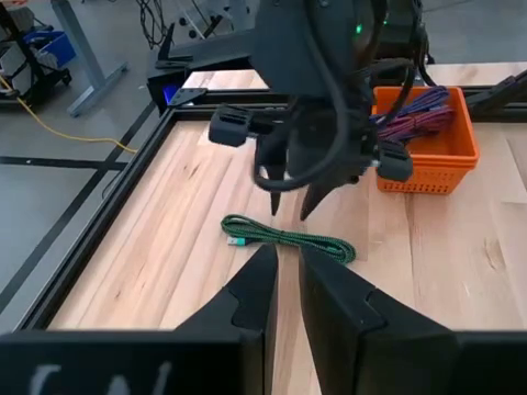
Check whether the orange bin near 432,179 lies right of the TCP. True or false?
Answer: True.
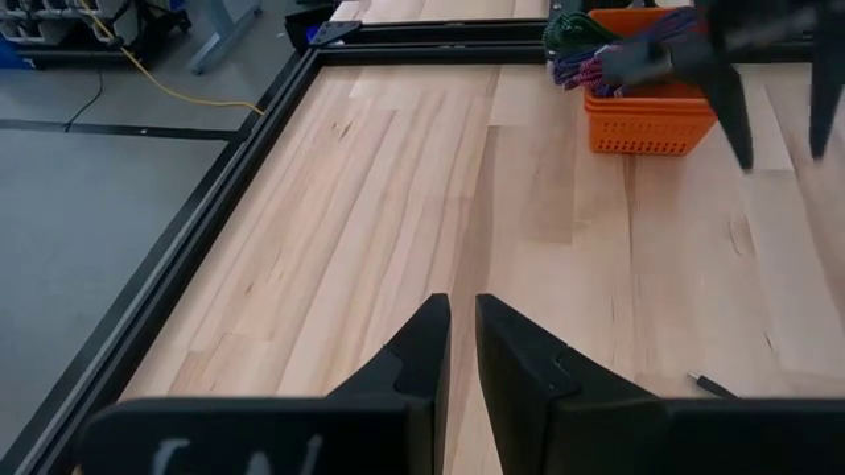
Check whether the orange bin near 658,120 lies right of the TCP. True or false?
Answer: True.
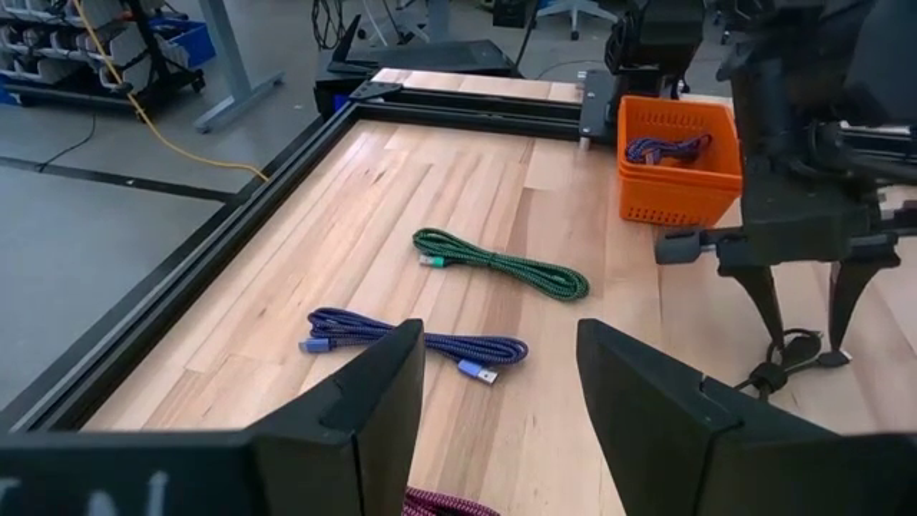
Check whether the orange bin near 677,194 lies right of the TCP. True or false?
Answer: True.
